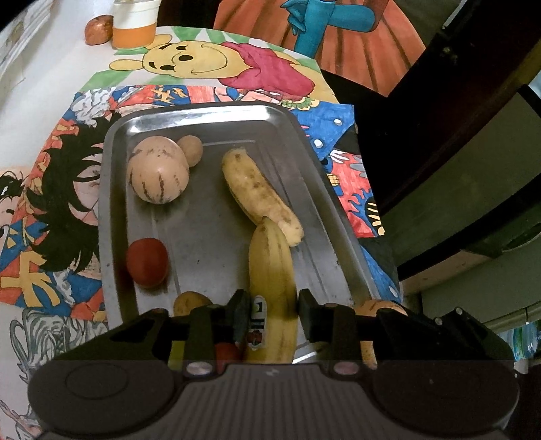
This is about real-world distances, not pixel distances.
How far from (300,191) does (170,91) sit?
0.618 feet

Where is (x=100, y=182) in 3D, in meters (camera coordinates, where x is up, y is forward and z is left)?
(0.043, 0.167, 0.141)

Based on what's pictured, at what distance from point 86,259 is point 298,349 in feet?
0.560

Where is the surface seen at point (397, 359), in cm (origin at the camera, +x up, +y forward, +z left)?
(-3.5, 5.8, -3.5)

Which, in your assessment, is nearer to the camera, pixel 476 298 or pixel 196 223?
pixel 196 223

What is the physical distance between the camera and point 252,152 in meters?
0.235

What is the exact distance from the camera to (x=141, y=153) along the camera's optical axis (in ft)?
0.501

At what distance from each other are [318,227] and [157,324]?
0.546 feet

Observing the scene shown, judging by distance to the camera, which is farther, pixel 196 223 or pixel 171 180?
pixel 196 223

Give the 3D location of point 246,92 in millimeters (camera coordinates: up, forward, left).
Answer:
(168, 262, 31)

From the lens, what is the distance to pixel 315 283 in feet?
0.642

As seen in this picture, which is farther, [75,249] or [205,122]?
[205,122]

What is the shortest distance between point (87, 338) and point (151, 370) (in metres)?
0.122

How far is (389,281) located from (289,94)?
0.246 metres

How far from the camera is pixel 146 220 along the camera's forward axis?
0.581 feet

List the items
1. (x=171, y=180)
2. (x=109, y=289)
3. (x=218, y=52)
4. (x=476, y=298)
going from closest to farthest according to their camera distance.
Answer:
(x=109, y=289), (x=171, y=180), (x=218, y=52), (x=476, y=298)

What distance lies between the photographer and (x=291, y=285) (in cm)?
14.7

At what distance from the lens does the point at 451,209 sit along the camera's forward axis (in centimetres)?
60.3

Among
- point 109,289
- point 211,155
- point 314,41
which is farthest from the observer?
point 314,41

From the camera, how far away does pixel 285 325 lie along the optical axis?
13.7 cm

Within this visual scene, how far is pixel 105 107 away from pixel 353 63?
0.675 m

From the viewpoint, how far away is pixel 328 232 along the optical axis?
218 millimetres

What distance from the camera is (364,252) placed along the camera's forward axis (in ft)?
0.744
